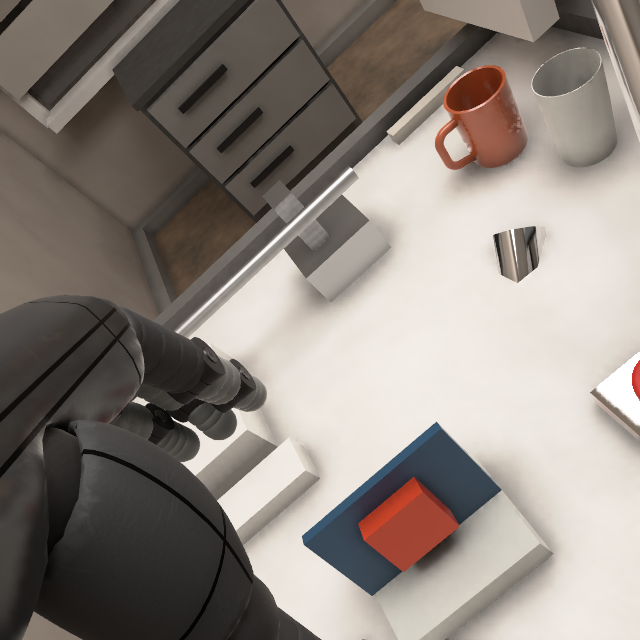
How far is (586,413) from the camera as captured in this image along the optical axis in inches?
19.66

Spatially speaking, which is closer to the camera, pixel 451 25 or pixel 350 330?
pixel 350 330

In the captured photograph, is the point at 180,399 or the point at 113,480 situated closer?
the point at 113,480

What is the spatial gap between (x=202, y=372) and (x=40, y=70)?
284.9 cm

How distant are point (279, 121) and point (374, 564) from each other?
7.051 ft

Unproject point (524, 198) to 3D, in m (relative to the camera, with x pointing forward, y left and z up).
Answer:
(0.661, -0.243, 0.145)

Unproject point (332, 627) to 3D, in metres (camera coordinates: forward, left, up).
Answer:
(0.531, -0.012, -0.294)

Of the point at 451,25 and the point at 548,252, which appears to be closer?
the point at 548,252

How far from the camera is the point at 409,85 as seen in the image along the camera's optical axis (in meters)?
0.859

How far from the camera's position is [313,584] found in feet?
1.850

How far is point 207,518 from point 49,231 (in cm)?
242.0

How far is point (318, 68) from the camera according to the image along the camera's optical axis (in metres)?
2.276

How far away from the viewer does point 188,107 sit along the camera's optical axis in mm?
2139

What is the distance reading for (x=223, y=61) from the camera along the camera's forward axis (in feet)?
6.936

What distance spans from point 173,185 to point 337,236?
2601 millimetres

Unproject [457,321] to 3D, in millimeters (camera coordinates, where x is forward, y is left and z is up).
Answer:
(627, -155, -2)

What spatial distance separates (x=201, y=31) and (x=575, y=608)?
218.4cm

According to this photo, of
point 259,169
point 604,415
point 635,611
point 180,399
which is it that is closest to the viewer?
point 180,399

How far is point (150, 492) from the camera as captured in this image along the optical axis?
0.074 metres

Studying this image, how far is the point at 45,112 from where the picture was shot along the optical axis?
259.1 centimetres

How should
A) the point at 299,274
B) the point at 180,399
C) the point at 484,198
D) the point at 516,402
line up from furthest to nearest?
the point at 299,274 > the point at 484,198 > the point at 516,402 > the point at 180,399

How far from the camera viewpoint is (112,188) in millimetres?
2976

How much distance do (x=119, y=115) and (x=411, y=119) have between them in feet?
7.799
